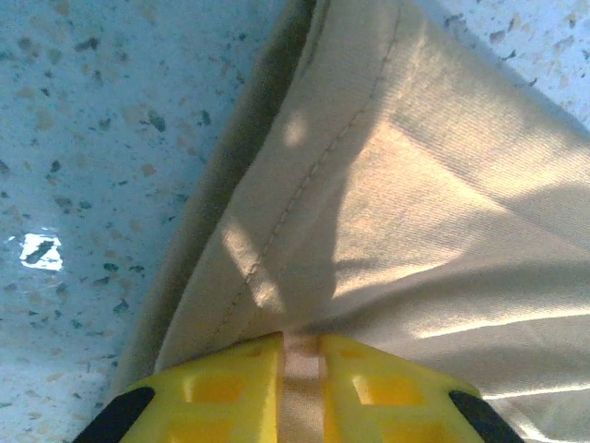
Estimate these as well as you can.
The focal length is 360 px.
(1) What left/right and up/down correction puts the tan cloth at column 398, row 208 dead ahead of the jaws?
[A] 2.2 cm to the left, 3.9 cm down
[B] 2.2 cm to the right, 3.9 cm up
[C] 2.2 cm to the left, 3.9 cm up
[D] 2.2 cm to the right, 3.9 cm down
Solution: B
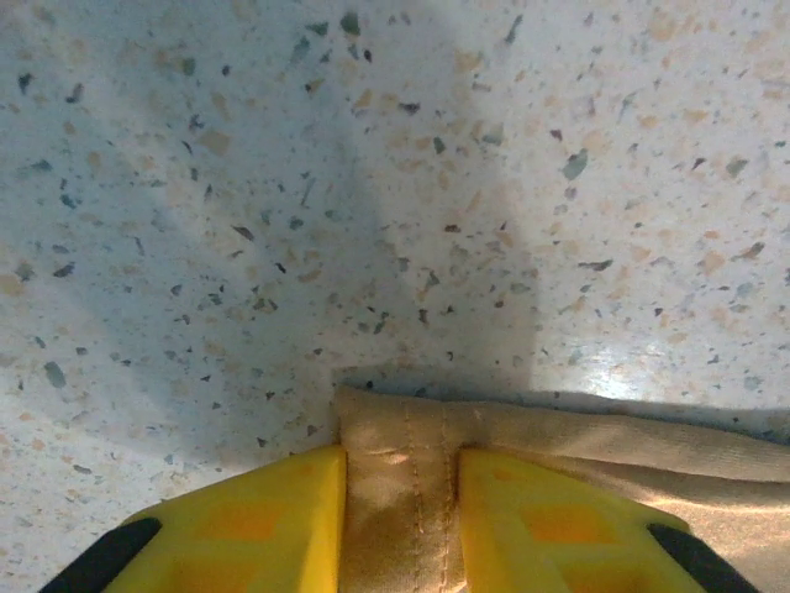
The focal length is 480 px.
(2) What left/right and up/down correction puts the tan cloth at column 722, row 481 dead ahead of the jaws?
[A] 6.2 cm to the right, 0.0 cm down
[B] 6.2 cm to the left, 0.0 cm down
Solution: A
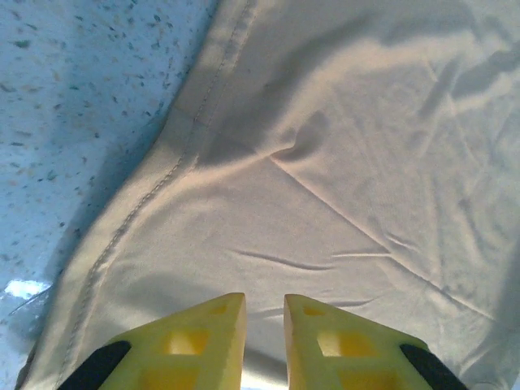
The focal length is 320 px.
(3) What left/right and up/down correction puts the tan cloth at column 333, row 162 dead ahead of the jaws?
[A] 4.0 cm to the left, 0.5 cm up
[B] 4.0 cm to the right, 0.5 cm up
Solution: B
